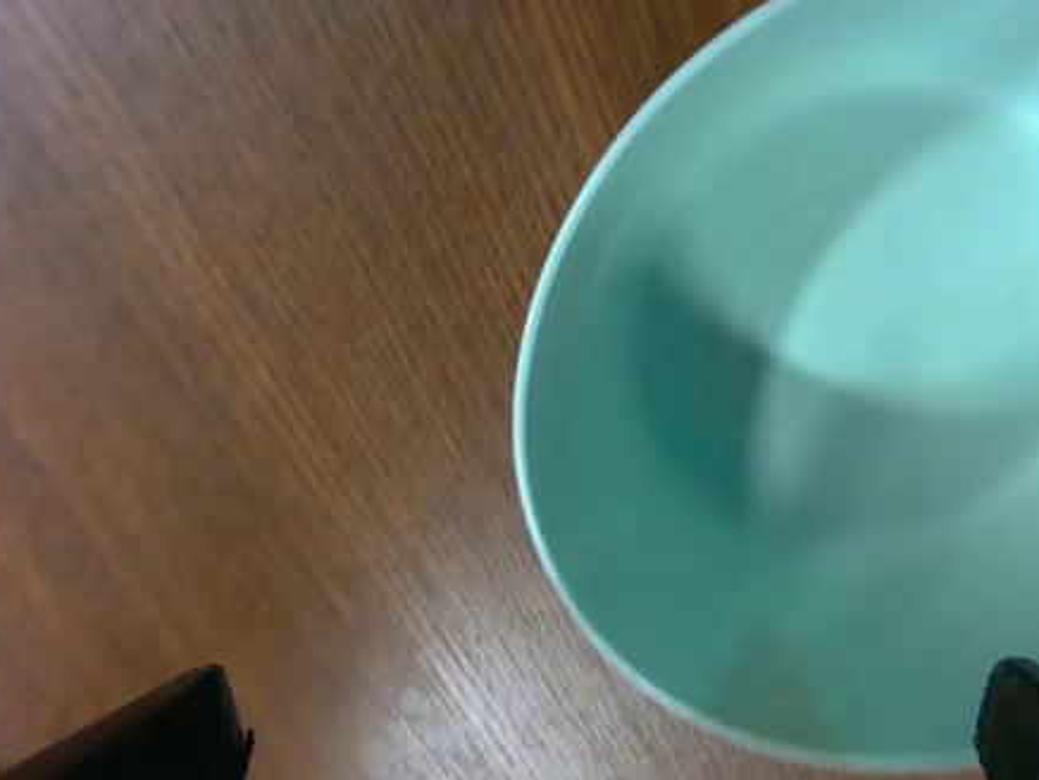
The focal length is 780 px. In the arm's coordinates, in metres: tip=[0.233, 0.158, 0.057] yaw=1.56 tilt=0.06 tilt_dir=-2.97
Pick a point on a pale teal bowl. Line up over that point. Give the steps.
Pale teal bowl: at (947, 373)
Where the gripper would land: (616, 579)
Error right in the picture ~ 0.063 m
Error up in the picture ~ 0.022 m
Picture right, in the arm's axes = (cos(yaw), sin(yaw)) = (cos(1.56), sin(1.56)) = (0.011, 1.000)
Picture up, in the arm's axes = (-sin(yaw), cos(yaw)) = (-1.000, 0.011)
Move = error right * picture right + error up * picture up = 0.063 * (0.011, 1.000) + 0.022 * (-1.000, 0.011) = (-0.021, 0.063) m
Target = tip + move = (0.233, 0.158) + (-0.021, 0.063) = (0.212, 0.221) m
Distance to move = sqrt((-0.021)**2 + 0.063**2) = 0.066 m
Lined up already (within 0.02 m)? 0.066 >= 0.02, so no
